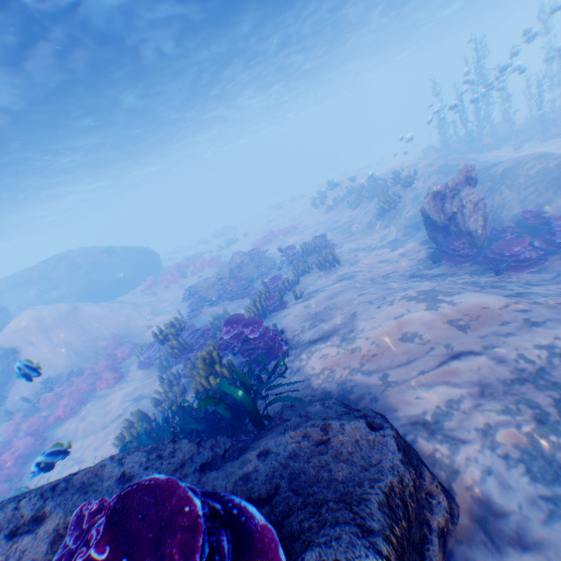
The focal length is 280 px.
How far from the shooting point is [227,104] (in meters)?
27.8

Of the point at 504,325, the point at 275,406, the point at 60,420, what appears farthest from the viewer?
the point at 60,420

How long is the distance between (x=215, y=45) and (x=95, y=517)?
20.5 m

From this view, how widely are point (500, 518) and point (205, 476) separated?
312cm

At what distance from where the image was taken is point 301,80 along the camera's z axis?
31.3 metres

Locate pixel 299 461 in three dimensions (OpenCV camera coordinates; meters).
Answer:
(0.20, 1.93, 2.99)

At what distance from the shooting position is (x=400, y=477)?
99.3 inches

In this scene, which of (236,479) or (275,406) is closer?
(236,479)

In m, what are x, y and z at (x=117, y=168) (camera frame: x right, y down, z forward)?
(-19.01, -13.00, 32.62)

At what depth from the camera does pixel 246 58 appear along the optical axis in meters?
19.4

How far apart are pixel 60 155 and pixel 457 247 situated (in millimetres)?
26958

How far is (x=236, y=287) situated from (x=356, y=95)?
68.9m

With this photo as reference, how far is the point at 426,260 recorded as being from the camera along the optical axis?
1095 centimetres

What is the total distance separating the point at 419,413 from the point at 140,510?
3.61m

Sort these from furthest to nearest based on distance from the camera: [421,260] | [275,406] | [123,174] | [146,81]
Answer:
1. [123,174]
2. [146,81]
3. [421,260]
4. [275,406]

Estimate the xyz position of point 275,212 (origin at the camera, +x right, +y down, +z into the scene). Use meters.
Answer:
(-0.67, -9.51, 39.25)

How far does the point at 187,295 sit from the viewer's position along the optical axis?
18.3 metres

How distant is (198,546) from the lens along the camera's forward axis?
5.45 feet

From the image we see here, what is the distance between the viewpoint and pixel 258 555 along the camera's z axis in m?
1.97

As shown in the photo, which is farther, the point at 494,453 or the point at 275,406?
the point at 275,406

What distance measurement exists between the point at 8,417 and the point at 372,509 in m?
18.6

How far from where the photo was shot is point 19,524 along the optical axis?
280 cm
